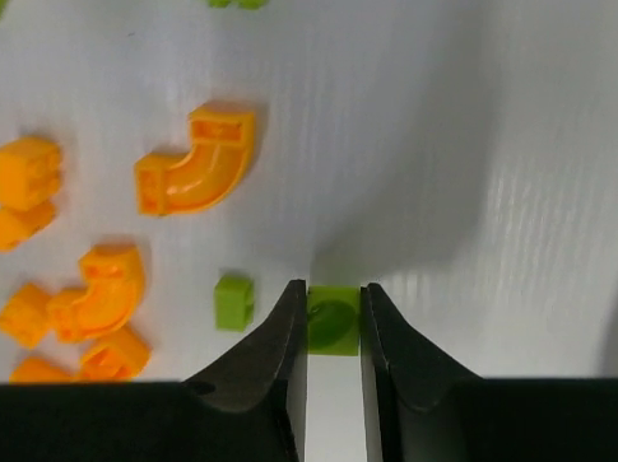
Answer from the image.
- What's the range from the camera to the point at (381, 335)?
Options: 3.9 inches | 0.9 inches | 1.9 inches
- 3.9 inches
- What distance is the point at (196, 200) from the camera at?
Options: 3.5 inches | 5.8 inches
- 5.8 inches
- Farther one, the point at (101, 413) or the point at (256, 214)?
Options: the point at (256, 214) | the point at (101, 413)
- the point at (256, 214)
